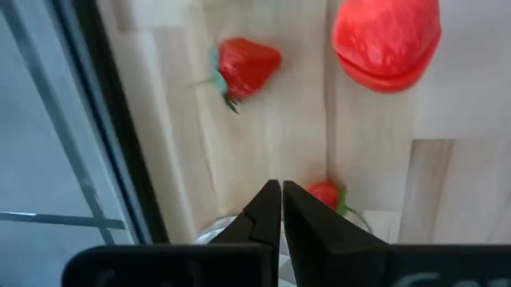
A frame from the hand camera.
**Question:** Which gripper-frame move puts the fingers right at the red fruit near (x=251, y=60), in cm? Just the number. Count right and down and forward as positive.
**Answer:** [-1.3, -5.2, +3.7]

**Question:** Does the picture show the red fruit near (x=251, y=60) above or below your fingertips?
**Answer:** above

